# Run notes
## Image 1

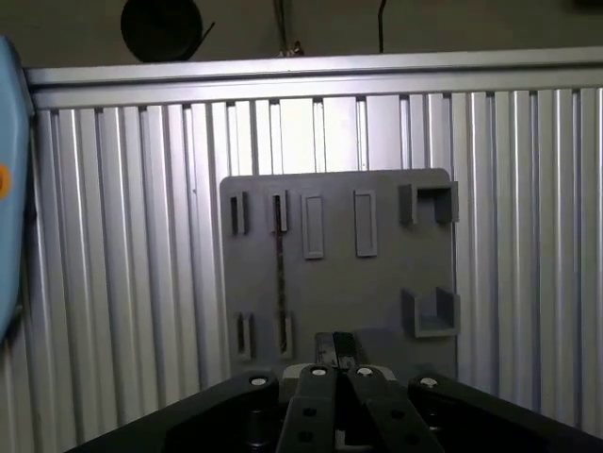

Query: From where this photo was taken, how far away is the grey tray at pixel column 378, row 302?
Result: 338 mm.
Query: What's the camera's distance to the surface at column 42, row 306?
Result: 340 mm.
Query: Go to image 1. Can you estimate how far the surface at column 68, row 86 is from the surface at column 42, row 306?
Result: 201 mm.
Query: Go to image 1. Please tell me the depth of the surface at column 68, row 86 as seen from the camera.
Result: 334 mm.
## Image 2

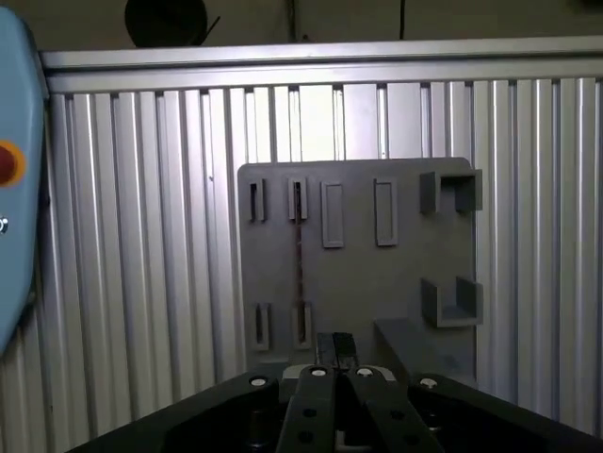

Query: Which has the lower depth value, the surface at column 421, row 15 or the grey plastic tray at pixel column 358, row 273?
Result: The grey plastic tray at pixel column 358, row 273.
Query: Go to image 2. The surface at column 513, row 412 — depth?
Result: 95 mm.
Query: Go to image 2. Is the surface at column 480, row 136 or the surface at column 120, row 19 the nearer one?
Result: The surface at column 480, row 136.
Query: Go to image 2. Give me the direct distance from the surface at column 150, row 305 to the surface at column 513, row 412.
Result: 310 mm.
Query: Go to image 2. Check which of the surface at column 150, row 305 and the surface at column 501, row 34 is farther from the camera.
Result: The surface at column 501, row 34.
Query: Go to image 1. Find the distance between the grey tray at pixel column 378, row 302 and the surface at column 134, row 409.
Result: 249 mm.
